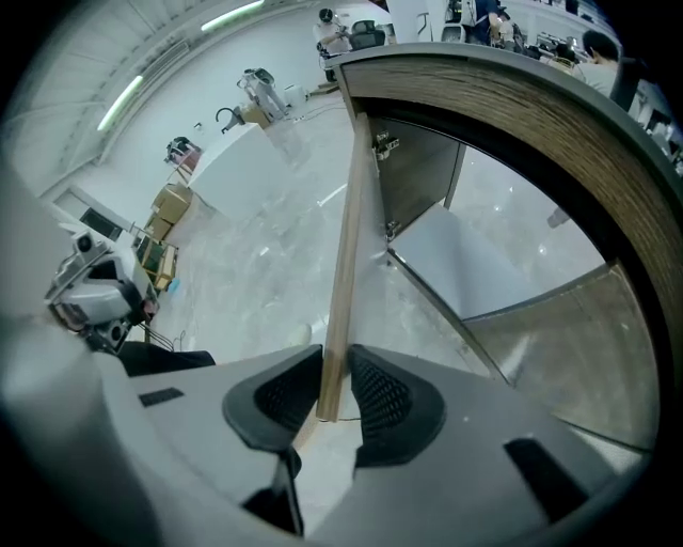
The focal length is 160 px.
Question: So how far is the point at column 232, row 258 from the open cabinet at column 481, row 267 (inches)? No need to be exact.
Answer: 64

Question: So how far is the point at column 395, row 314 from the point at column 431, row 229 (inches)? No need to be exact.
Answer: 16

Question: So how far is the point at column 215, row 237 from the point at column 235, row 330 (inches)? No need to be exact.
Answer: 44

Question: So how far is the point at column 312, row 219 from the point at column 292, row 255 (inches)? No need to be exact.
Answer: 11

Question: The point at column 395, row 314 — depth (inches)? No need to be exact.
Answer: 27

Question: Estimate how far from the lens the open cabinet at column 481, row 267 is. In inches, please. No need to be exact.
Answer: 18

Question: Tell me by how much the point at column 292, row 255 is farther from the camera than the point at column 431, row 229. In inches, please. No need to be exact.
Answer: 18

